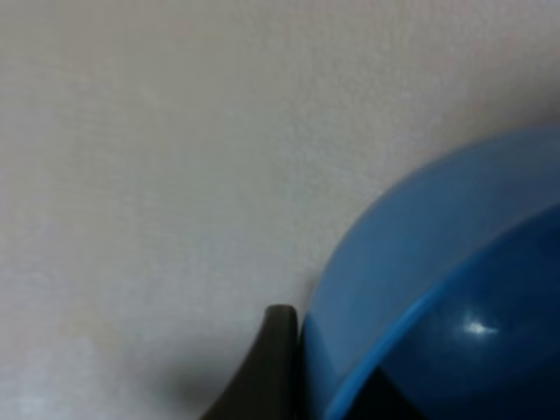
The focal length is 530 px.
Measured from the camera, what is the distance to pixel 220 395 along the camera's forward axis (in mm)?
84

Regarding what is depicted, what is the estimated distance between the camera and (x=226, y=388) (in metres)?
0.087

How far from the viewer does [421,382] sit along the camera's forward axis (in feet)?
0.435

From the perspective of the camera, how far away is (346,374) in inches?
3.30

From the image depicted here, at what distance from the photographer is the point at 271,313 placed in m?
0.115

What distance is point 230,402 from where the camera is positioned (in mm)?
82

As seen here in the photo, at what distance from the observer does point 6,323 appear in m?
0.147

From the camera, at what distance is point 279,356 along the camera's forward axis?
0.314ft

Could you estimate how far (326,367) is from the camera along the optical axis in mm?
88
